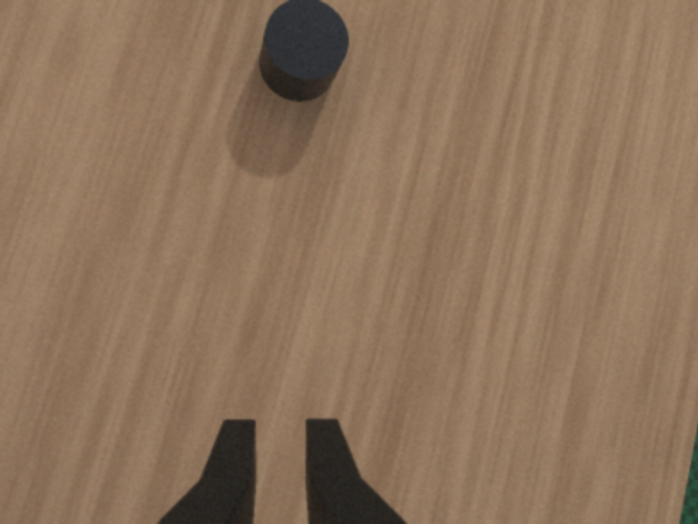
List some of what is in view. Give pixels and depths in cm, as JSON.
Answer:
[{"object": "cap", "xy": [303, 50], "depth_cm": 24.7}]

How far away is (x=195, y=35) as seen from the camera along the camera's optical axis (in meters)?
0.263

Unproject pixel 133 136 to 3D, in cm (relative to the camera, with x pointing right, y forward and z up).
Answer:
(-7.6, 25.4, 4.4)

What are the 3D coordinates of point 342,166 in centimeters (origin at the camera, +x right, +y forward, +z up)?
(-0.2, 26.8, 3.5)

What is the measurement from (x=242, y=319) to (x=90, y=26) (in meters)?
0.117

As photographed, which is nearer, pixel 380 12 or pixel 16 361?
pixel 16 361

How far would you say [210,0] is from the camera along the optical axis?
266 mm

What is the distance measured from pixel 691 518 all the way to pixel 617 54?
0.924m

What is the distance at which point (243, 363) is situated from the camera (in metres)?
0.253

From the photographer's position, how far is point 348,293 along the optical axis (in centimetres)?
26.3

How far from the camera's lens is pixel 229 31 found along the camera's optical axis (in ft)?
0.872

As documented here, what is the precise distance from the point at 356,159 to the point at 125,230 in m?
0.087

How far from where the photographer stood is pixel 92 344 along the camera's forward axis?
0.798 feet

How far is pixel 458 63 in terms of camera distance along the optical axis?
283 mm

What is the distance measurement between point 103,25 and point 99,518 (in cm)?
17.0

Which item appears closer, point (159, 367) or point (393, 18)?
point (159, 367)

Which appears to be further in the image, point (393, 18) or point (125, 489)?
point (393, 18)

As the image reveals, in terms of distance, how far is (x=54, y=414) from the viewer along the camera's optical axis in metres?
0.238
